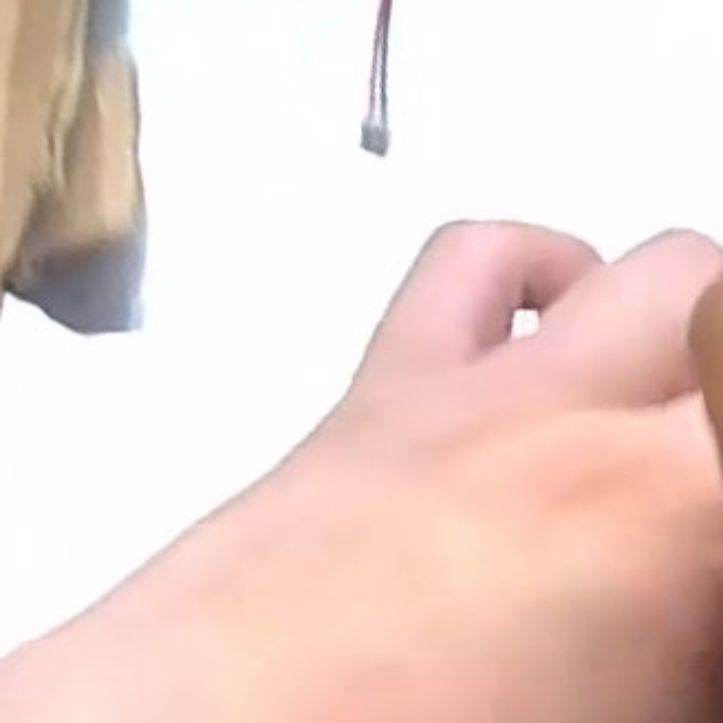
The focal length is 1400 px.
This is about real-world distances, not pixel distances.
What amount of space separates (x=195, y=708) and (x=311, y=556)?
26 mm

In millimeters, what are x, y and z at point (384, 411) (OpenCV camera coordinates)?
(3, 7, 203)

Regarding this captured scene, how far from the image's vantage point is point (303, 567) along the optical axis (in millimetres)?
184

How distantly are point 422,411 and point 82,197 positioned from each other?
71 millimetres

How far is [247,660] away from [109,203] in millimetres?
88

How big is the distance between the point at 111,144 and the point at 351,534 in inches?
3.41

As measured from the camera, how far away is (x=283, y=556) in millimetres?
186

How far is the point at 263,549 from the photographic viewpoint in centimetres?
18.8

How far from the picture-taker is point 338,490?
19.4 centimetres

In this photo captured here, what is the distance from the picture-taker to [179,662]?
17.8cm

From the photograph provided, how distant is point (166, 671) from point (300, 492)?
0.03 metres

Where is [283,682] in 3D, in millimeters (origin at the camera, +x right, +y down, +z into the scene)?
(-10, 40, 174)

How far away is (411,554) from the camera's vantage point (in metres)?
0.18

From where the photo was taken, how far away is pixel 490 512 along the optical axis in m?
0.18

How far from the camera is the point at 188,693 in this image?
175 mm

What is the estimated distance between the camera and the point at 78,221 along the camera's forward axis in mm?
228

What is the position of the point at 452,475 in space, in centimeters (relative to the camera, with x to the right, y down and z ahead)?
(1.2, 1.5, 19.0)
